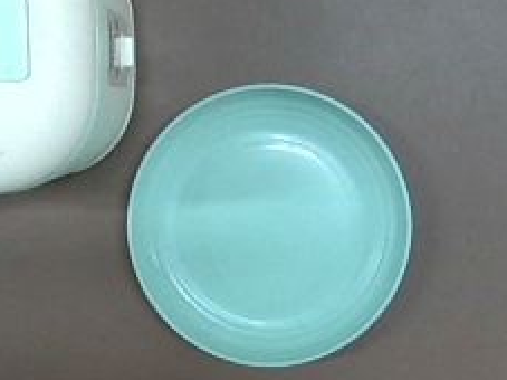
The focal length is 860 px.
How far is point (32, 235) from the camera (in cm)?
63.0
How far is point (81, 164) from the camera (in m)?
0.511
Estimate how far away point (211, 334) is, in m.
0.625
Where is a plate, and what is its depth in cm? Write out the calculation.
Position in the image: (271, 211)
Endpoints: (128, 225), (409, 225)
Size in pixels = 409 - 128 = 281 px
True size: about 19.8 cm
Distance from the camera = focal length * true size / size in pixels = 860 * 19.8 / 281 = 60.6 cm
